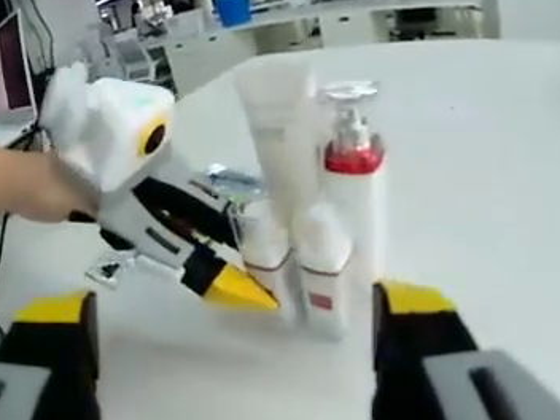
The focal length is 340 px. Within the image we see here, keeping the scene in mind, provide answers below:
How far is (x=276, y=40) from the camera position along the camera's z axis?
10.122 feet

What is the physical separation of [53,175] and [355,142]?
0.203 meters

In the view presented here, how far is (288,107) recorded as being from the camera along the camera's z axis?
20.8 centimetres

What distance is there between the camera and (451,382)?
0.051m

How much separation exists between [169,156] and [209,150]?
0.334m

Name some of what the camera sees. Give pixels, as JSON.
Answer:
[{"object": "white table", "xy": [556, 242]}]

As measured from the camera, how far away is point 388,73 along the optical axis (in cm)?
71.2

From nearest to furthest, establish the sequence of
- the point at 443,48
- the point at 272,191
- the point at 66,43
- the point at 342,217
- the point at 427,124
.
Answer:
the point at 342,217 → the point at 272,191 → the point at 427,124 → the point at 443,48 → the point at 66,43

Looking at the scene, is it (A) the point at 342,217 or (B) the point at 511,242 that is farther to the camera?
(B) the point at 511,242

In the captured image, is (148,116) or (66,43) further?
(66,43)

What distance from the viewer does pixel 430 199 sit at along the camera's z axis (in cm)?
34.3

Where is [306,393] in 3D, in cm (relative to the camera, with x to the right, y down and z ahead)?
(2.2, 13.1, 21.0)

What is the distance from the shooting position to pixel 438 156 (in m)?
0.402

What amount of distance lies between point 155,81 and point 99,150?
343.1 centimetres

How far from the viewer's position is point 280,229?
199mm

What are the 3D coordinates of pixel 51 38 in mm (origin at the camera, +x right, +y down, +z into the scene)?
(-2940, -2107, 3136)

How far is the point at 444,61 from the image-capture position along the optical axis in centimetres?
71.4

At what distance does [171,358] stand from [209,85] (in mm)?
872
